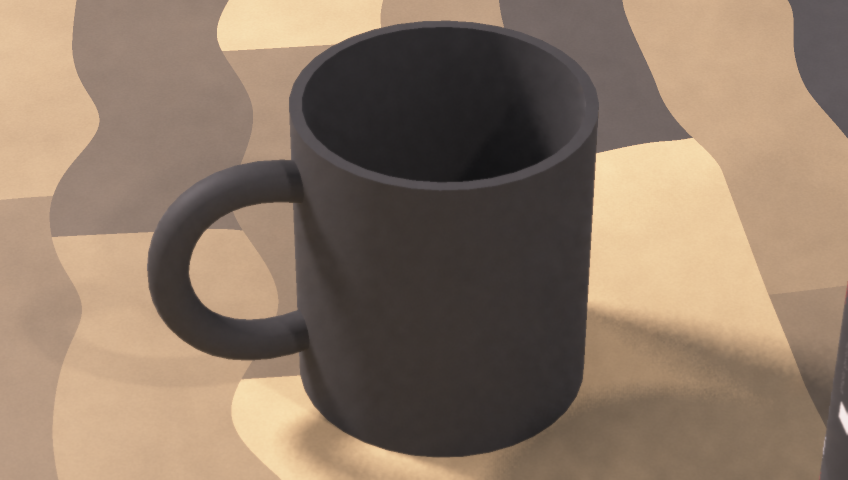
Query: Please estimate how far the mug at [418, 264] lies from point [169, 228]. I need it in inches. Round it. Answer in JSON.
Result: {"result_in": 2}
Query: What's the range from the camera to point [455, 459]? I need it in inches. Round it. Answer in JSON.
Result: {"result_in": 21}
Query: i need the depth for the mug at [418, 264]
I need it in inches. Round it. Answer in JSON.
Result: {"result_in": 20}
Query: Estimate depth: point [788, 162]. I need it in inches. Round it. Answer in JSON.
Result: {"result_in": 25}
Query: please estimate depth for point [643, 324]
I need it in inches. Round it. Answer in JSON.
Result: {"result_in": 23}
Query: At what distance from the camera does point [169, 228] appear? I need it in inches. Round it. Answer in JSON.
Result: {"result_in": 20}
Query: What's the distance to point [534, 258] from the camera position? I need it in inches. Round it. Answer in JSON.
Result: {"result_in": 20}
